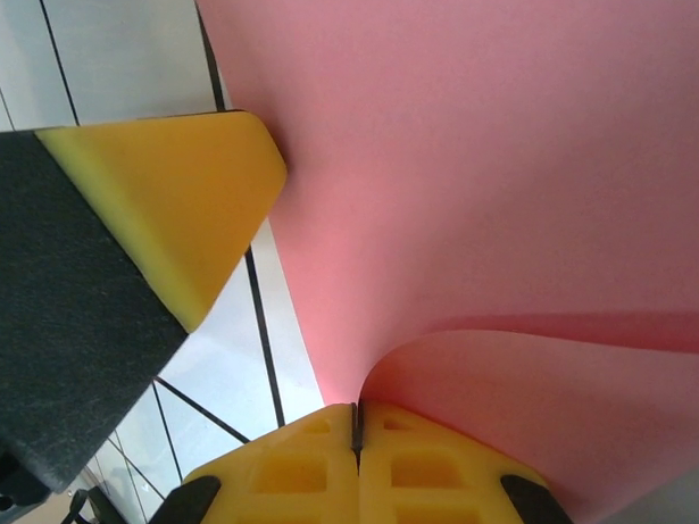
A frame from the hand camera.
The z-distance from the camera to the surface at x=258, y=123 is 3 inches.
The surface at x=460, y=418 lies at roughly 3 inches from the camera.
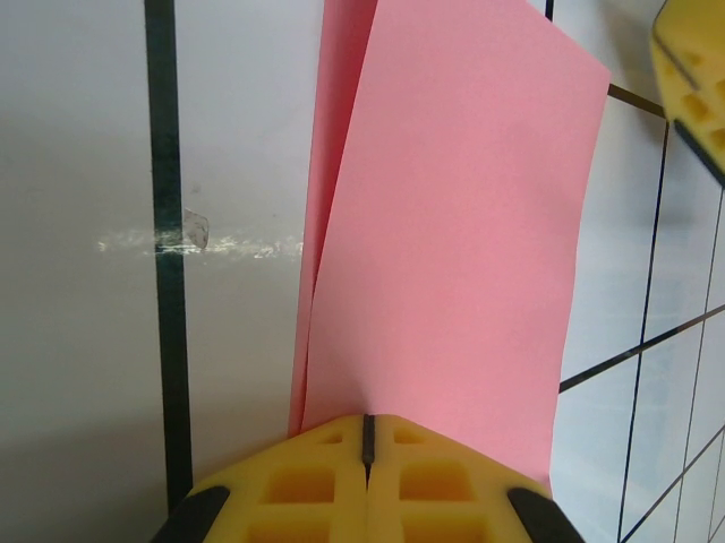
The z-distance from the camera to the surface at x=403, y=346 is 4 inches.
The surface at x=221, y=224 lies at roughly 3 inches from the camera.
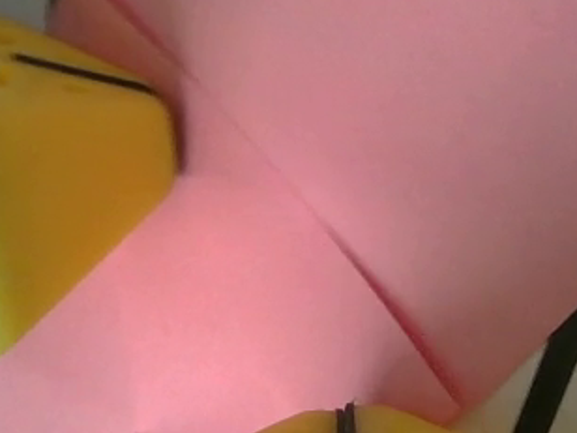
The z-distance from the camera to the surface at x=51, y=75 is 4 inches.
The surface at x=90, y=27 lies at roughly 5 inches from the camera.
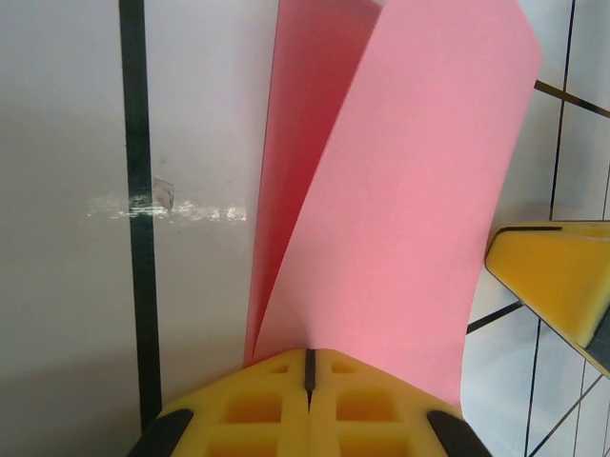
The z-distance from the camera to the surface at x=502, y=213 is 6 inches.
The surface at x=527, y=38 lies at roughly 6 inches from the camera.
